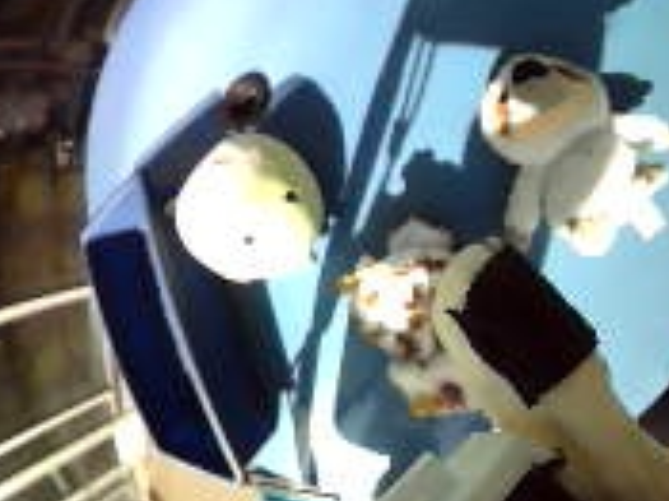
How distant is point [437, 219] from point [414, 170] in cm?
Answer:
Best guess: 5 cm.
Guess how far point [433, 166] is from the lens. Answer in cm.
Answer:
I'd estimate 24 cm.
Is it point [196, 430] or point [418, 139] that's farther from the camera?
Answer:
The farther one is point [196, 430].
At what distance from the camera does point [273, 304] appear in cm?
Answer:
34 cm or so.
